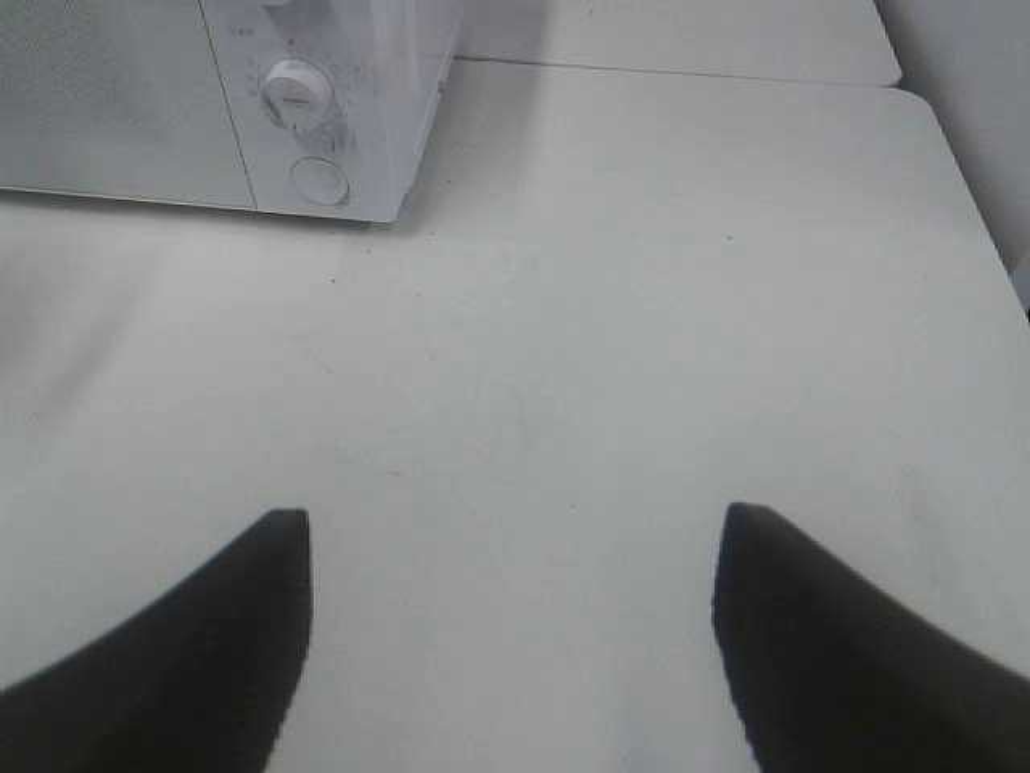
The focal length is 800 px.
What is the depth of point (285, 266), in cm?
52.4
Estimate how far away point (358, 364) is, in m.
0.469
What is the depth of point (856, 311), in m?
0.505
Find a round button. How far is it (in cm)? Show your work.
Location: (319, 181)
Opposite edges: (292, 181), (346, 181)
Apparent size = 346 - 292 = 54 px
Actual size ≈ 3.5 cm
Depth = focal length × actual size / apparent size = 800 × 3.5 / 54 = 51.9 cm
